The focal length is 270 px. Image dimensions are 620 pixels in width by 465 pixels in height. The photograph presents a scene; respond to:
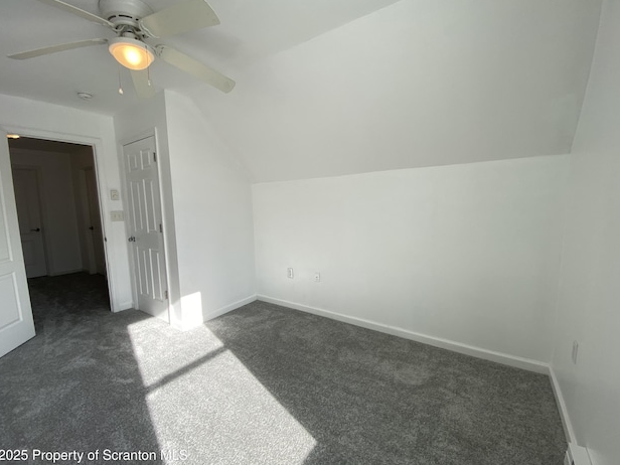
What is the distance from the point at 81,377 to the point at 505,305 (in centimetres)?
338

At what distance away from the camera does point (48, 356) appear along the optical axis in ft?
7.94

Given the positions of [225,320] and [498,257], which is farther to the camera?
[225,320]

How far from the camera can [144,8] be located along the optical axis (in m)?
1.51

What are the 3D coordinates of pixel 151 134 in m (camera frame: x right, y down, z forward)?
(-1.65, -1.02, 2.85)

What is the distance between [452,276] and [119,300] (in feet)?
12.5

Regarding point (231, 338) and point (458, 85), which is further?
point (231, 338)

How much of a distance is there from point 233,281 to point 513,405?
9.48 feet

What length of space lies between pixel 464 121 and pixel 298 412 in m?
2.29

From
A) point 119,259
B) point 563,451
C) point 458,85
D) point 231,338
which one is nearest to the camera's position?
point 563,451

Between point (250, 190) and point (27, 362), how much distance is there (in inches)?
106

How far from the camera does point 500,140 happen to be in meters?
2.00

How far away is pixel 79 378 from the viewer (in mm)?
2105

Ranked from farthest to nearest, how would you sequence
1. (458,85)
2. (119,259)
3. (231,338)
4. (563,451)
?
1. (119,259)
2. (231,338)
3. (458,85)
4. (563,451)

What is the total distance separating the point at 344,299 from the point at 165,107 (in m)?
2.68

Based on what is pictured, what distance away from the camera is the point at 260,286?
380 centimetres

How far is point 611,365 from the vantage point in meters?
1.06

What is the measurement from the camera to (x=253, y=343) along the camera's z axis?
260cm

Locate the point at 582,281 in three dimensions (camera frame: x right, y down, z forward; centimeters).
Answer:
(146, 26, 148)

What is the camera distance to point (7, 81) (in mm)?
2349

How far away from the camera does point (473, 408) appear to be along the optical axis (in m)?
1.74

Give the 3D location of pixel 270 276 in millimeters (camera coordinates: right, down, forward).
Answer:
(-538, 588, 3672)

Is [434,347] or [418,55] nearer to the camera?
[418,55]
